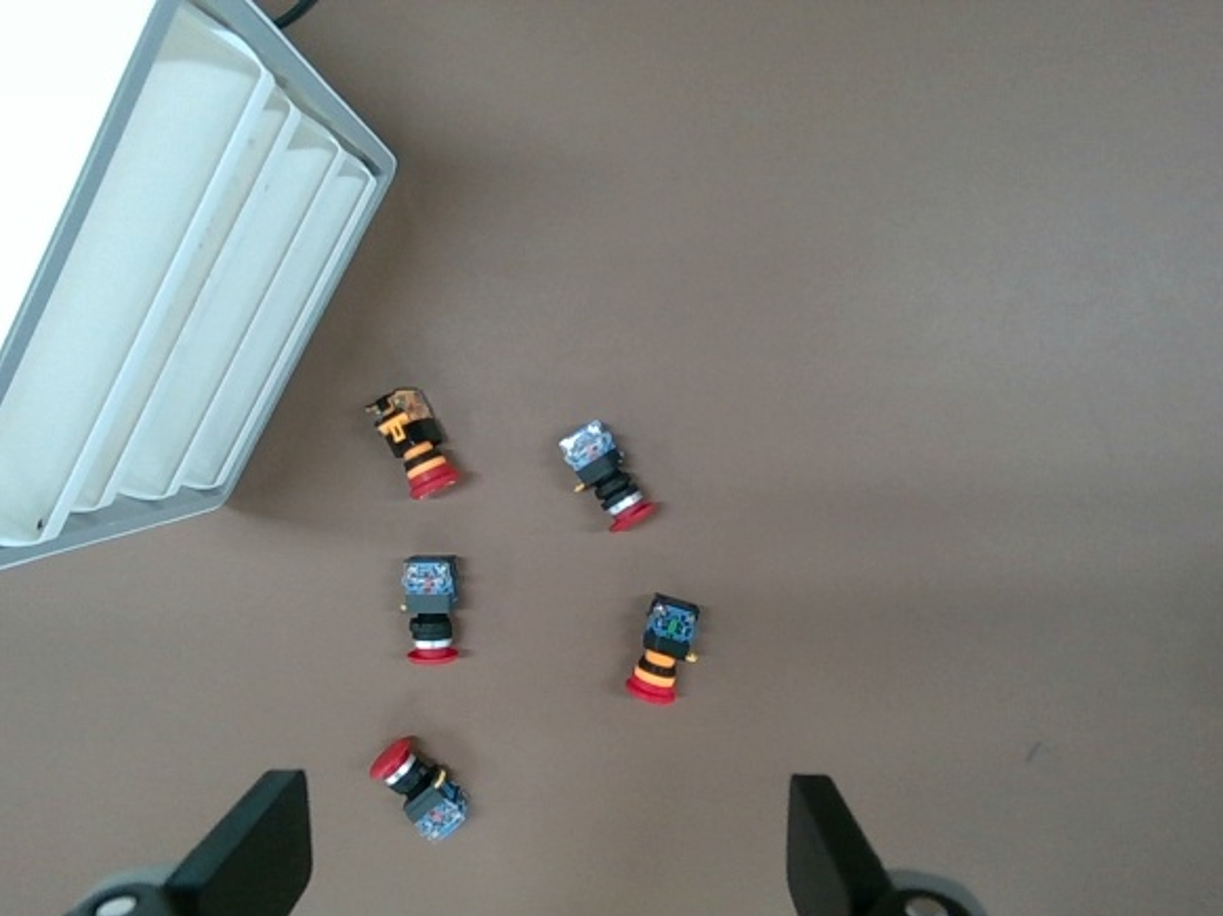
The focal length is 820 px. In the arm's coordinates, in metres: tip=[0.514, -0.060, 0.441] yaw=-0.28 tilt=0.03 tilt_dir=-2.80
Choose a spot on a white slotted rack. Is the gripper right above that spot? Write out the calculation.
White slotted rack: pixel (152, 316)
Going straight down, the gripper lands at: (600, 533)
Offset right in the picture ≈ -0.210 m
Offset up in the picture ≈ 0.137 m
Picture right, in the arm's axes = (cos(yaw), sin(yaw)) = (cos(-0.28), sin(-0.28)) = (0.961, -0.276)
Picture up, in the arm's axes = (-sin(yaw), cos(yaw)) = (0.276, 0.961)
Move = offset right × picture right + offset up × picture up = -0.210 × (0.961, -0.276) + 0.137 × (0.276, 0.961) = (-0.164, 0.190) m
New position = tip + move = (0.514, -0.060) + (-0.164, 0.190) = (0.350, 0.130) m
Length of the move = √((-0.164)² + 0.190²) = 0.251 m
Lined up (within 0.02 m)? 0.251 ≥ 0.02, so no
